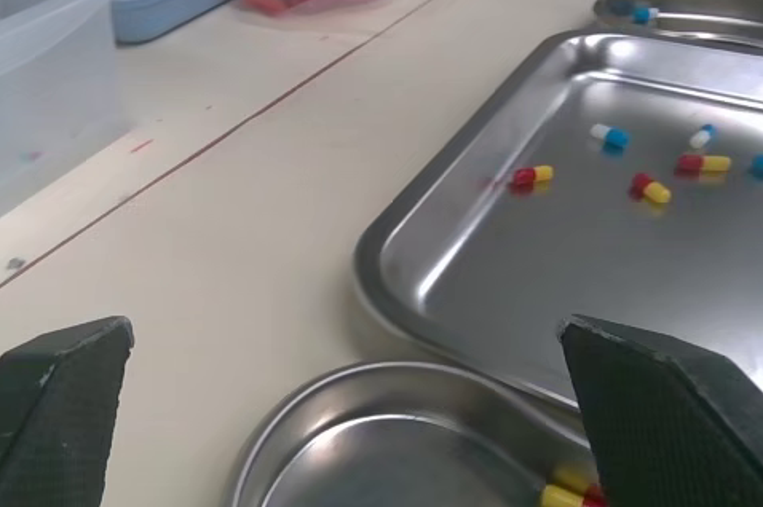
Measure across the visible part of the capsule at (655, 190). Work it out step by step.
True size: about 1.7 cm
Edges: (633, 182), (670, 196)
Apparent size = sqrt((670 - 633)^2 + (196 - 182)^2) = 40 px
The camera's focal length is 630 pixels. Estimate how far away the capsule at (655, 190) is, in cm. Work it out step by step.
Distance from the camera = focal length * true size / apparent size = 630 * 1.7 / 40 = 26.8 cm
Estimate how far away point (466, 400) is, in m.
0.199
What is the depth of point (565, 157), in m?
0.323
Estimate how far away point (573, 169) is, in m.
0.314
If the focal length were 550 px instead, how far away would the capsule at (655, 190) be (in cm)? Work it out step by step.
Distance from the camera = focal length * true size / apparent size = 550 * 1.7 / 40 = 23.4 cm
